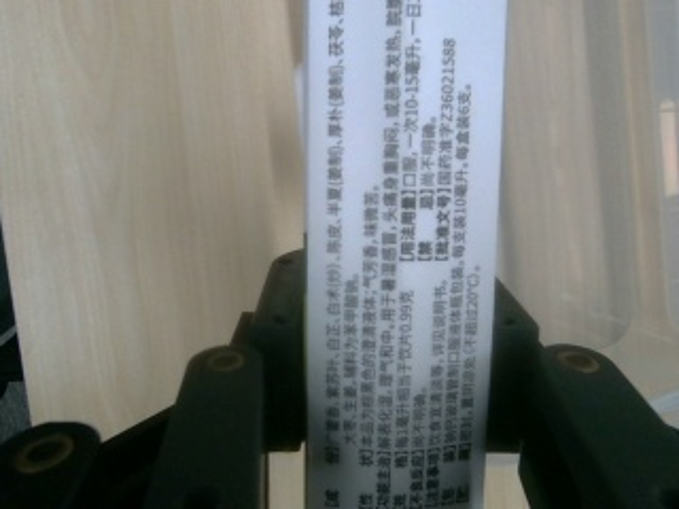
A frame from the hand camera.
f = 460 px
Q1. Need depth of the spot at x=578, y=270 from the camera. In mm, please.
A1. 321 millimeters.

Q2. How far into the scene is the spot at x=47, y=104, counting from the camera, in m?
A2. 0.259 meters.

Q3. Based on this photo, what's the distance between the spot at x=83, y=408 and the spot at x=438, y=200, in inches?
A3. 11.4 inches.

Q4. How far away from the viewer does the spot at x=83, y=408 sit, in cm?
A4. 27.8 centimeters.

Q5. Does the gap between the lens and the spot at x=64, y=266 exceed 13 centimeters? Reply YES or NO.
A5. YES.

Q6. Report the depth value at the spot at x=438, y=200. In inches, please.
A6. 2.6 inches.

